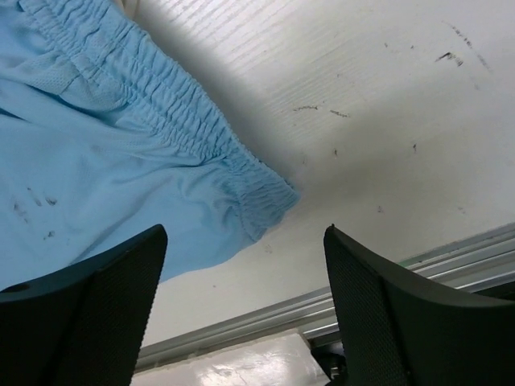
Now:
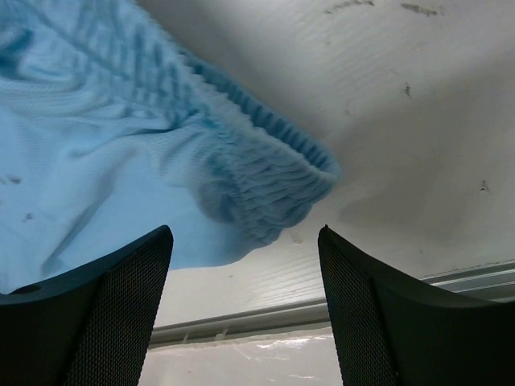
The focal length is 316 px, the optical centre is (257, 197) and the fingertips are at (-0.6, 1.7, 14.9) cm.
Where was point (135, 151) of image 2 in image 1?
[169, 179]
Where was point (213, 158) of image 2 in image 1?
[225, 184]
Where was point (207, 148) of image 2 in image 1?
[220, 178]
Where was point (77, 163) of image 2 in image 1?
[120, 187]
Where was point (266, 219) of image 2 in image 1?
[256, 222]
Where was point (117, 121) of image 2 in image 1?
[165, 158]
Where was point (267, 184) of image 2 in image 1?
[260, 197]
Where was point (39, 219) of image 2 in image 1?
[62, 236]
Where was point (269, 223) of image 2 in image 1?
[257, 225]
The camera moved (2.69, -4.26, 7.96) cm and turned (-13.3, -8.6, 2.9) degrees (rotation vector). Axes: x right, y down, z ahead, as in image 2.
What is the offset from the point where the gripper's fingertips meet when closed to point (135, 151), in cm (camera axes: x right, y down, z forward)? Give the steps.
Match in image 1: (169, 179)
Lens distortion: small
Without the rotation = (169, 179) rotated by (13.3, 8.6, -2.9) degrees = (214, 108)
Parallax in x = 214 - 135 = 79 px
Pixels from centre = 214 - 257 = -43 px
Depth = (focal length × move right - pixels from centre × move ahead) / parallax = (316 × 2.69 - (-43) × 7.96) / 79 = (850.04 - (-342.28)) / 79 = 1192.32 / 79 = 15.1 cm
Right of the camera = (x - centre x) × depth / focal length = (135 - 257) × 15.1 / 316 = -5.8 cm
Down from the camera = (y - centre y) × depth / focal length = (151 - 197) × 15.1 / 316 = -2.2 cm
Offset = (right, down, depth) - fingertips = (-5.8, -2.2, 15.1) - (-0.6, 1.7, 14.9) = (-5.2, -3.9, 0.2) cm
Is that point where the fingertips would close? no
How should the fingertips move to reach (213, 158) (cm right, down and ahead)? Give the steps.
Match in image 1: (225, 184)
Lens distortion: small
Without the rotation = (225, 184) rotated by (13.3, 8.6, -2.9) degrees = (270, 109)
Parallax in x = 270 - 213 = 57 px
Pixels from centre = 270 - 257 = 13 px
Depth = (focal length × move right - pixels from centre × move ahead) / parallax = (316 × 2.69 - 13 × 7.96) / 57 = (850.04 - 103.48) / 57 = 746.56 / 57 = 13.1 cm
Right of the camera = (x - centre x) × depth / focal length = (213 - 257) × 13.1 / 316 = -1.8 cm
Down from the camera = (y - centre y) × depth / focal length = (158 - 197) × 13.1 / 316 = -1.6 cm
Offset = (right, down, depth) - fingertips = (-1.8, -1.6, 13.1) - (-0.6, 1.7, 14.9) = (-1.2, -3.3, -1.8) cm
Is that point where the fingertips would close? no
